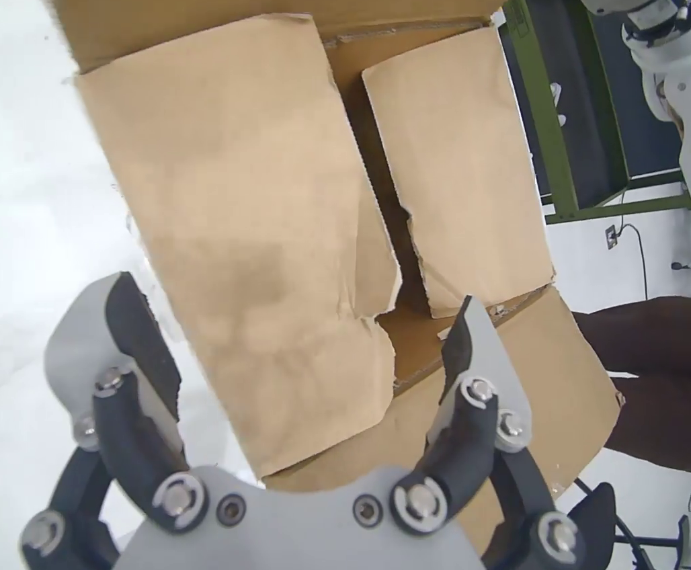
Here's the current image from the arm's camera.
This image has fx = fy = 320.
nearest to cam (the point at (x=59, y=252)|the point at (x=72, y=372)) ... The point at (x=72, y=372)
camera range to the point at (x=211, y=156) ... 15.8 cm
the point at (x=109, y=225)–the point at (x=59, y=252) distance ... 4.8 cm
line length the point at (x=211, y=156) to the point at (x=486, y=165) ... 23.1 cm
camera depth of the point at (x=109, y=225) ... 26.6 cm
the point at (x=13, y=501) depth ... 22.9 cm
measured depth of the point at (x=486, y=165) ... 28.6 cm
